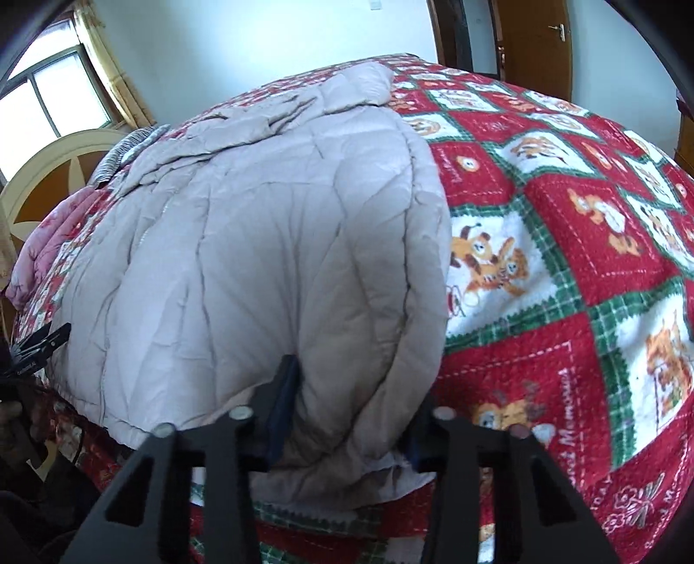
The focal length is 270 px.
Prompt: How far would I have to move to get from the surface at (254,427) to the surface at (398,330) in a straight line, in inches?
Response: About 2.3 inches

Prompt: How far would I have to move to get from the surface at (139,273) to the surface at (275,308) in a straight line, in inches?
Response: About 4.9 inches

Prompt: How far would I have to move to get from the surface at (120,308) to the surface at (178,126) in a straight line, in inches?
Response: About 65.6 inches

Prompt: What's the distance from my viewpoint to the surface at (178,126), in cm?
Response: About 115.5 centimeters

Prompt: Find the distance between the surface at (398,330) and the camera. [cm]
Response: About 9.3 centimeters

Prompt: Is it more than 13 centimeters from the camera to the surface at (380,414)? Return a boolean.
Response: False

